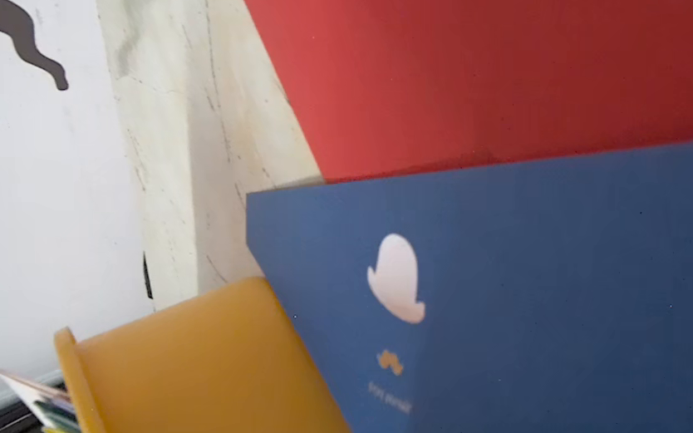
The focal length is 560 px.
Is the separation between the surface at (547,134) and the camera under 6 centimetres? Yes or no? no
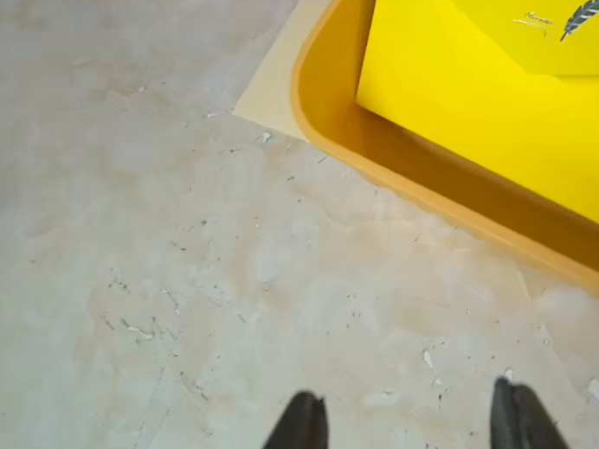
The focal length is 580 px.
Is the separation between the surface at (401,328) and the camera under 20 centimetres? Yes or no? no
